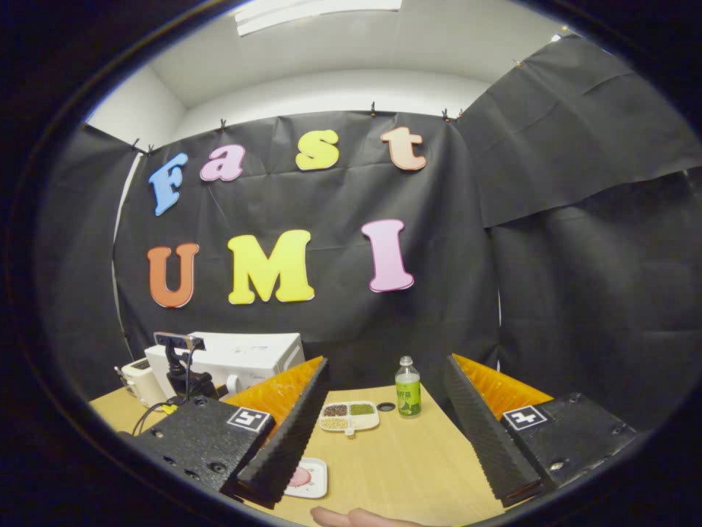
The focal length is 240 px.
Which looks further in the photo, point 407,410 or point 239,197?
point 239,197

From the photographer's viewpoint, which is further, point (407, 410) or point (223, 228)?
point (223, 228)

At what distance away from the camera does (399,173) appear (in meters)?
0.88

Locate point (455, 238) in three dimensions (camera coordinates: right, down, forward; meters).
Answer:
(0.398, -0.112, 0.825)

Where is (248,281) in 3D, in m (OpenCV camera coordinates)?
(-0.395, 0.075, 0.840)

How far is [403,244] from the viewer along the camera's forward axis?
2.710 ft

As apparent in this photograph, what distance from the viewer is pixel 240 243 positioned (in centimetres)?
85.6

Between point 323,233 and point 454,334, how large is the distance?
0.65 m

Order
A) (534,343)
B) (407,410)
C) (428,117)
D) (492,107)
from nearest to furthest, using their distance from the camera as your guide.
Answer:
(407,410) → (534,343) → (492,107) → (428,117)

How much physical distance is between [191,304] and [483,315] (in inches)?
47.18

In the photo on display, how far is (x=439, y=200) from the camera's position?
2.798 feet

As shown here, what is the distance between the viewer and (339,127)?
92.9 cm

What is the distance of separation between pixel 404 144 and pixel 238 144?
787 millimetres

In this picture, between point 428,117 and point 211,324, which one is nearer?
point 211,324

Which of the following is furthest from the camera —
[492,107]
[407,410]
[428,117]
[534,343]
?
[428,117]

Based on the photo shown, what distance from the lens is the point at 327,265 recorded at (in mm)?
833

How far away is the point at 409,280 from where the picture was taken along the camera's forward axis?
2.653ft

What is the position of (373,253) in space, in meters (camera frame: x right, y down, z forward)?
(0.079, -0.040, 0.830)

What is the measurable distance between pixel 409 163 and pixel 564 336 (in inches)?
36.71

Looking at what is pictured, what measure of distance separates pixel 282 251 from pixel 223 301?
33.7cm

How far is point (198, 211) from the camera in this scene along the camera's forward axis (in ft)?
2.81

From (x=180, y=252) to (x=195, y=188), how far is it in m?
0.33

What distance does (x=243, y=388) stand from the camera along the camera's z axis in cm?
41.0
